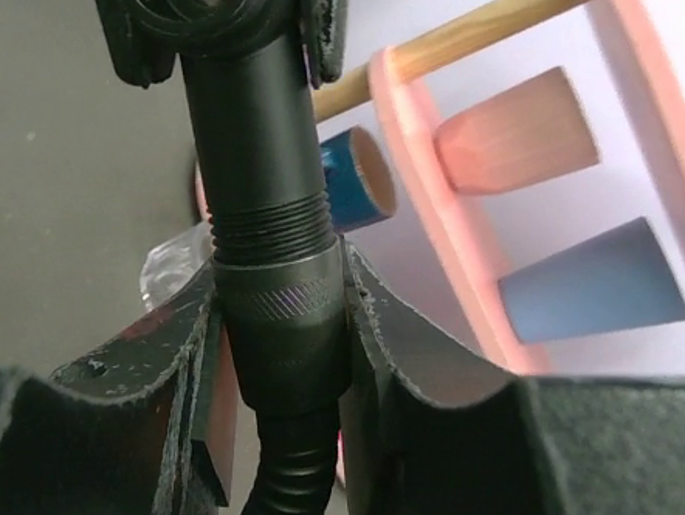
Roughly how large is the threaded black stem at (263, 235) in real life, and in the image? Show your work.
Physical size ≈ 2.0 cm
Endpoints: (216, 246), (328, 222)
Size in pixels = √((328 − 216)² + (246 − 222)²) = 115 px
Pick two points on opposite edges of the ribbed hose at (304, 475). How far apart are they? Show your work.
Physical size ≈ 1.3 cm
Endpoints: (259, 465), (332, 482)
Size in pixels = √((332 − 259)² + (482 − 465)²) = 75 px
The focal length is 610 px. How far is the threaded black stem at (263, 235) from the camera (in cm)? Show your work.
Depth = focal length × physical size / size in pixels = 610 × 2.0 / 115 = 10.6 cm
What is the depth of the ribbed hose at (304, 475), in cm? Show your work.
Depth = focal length × physical size / size in pixels = 610 × 1.3 / 75 = 10.6 cm
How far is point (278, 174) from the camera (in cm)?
9.9
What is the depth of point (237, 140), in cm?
9.8
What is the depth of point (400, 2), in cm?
75.9
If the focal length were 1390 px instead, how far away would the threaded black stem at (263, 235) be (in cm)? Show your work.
Depth = focal length × physical size / size in pixels = 1390 × 2.0 / 115 = 24.2 cm
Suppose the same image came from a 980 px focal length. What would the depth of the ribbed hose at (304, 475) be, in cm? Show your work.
Depth = focal length × physical size / size in pixels = 980 × 1.3 / 75 = 17.0 cm
